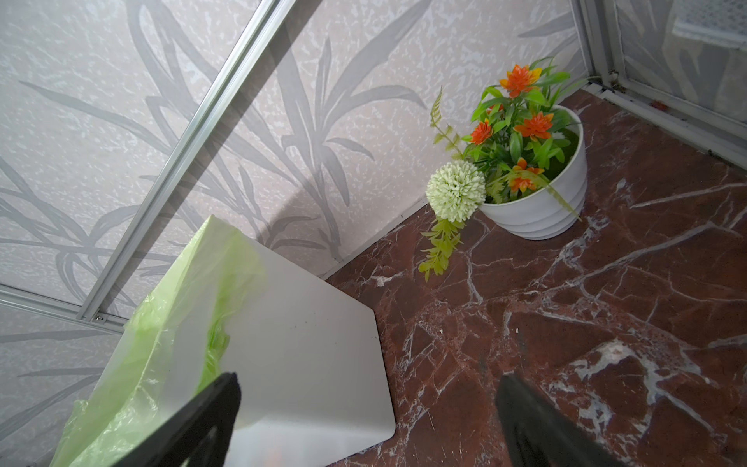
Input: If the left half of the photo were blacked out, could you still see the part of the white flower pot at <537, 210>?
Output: yes
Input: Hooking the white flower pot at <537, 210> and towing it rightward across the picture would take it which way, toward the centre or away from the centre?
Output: away from the centre
